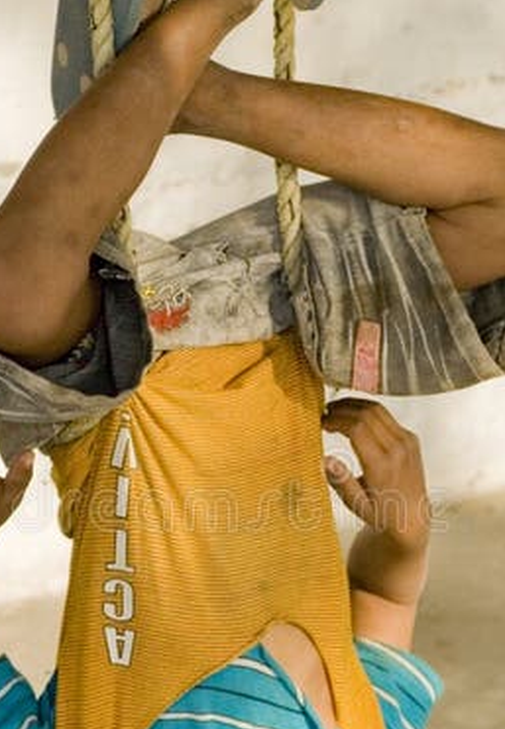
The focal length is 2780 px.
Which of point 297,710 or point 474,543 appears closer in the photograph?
point 297,710

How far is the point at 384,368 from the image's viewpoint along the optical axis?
109 inches

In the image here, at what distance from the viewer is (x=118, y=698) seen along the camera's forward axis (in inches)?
108

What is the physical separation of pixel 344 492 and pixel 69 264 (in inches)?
19.2

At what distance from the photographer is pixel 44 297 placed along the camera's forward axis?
2.46 meters

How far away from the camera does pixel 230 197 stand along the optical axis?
4.35 metres

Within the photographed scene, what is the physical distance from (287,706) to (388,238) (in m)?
0.48

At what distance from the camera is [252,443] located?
9.05 ft

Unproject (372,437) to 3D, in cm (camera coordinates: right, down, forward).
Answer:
(12, 7, 284)

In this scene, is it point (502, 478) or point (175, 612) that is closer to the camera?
point (175, 612)

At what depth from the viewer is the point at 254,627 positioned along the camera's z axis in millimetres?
2745

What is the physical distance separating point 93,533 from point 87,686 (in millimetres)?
154

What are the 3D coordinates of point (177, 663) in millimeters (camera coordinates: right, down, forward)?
(-73, 294, 2724)

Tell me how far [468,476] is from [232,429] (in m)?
2.00

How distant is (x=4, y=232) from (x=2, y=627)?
5.89 ft

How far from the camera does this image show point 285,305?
2826 mm

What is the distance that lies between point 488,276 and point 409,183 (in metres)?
0.15

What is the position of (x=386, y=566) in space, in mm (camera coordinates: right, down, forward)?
(143, 216, 2967)

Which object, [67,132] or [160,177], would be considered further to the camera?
[160,177]

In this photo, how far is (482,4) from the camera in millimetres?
4568

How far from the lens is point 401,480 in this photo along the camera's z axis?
2.84m
